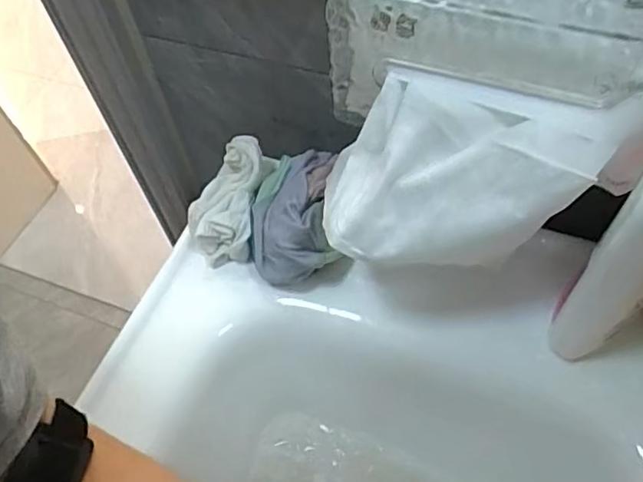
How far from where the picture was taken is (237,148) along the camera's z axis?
48.0cm

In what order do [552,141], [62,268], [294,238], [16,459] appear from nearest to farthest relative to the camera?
[16,459] < [552,141] < [294,238] < [62,268]

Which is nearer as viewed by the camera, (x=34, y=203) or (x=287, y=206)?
(x=287, y=206)

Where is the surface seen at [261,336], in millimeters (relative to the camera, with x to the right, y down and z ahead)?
(-48, 77, 456)

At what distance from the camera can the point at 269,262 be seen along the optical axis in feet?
1.460

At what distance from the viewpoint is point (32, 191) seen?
1528mm

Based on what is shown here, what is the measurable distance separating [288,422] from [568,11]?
14.24 inches

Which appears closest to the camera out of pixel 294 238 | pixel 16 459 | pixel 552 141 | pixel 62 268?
pixel 16 459

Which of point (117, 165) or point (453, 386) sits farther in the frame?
point (117, 165)

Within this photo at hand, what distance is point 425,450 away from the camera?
461 millimetres

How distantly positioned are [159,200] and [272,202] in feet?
1.125

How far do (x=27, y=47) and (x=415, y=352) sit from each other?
1.895 metres

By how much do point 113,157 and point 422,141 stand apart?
1.397m

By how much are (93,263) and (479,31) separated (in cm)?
134.6

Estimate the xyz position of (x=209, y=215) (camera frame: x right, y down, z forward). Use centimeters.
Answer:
(-8.9, -2.1, 45.5)

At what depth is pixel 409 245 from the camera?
334mm

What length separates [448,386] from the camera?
17.57 inches

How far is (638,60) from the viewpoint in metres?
0.293

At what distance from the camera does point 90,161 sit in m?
1.599

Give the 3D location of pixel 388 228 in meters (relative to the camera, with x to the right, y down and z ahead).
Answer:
(0.040, -0.007, 0.335)

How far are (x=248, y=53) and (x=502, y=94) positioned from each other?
0.268 metres

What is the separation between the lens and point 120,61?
0.578m
